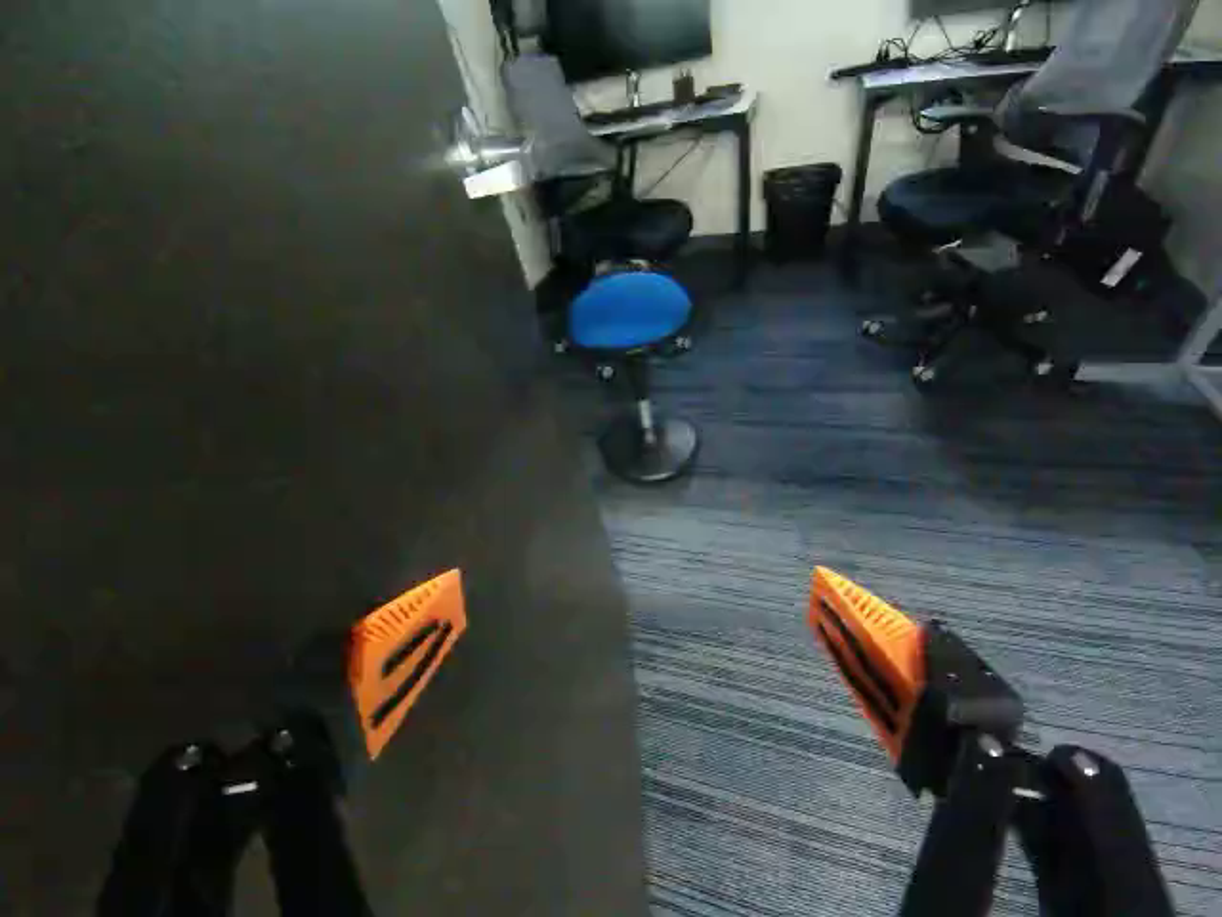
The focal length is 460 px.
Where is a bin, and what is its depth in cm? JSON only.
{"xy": [799, 203], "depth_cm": 226.5}
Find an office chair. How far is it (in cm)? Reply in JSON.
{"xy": [957, 203], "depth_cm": 133.5}
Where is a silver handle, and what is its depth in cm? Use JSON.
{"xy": [493, 163], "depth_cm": 33.0}
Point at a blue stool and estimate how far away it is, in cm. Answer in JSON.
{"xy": [631, 308], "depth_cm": 113.7}
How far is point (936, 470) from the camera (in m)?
1.31
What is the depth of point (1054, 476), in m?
1.23
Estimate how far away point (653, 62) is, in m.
2.13
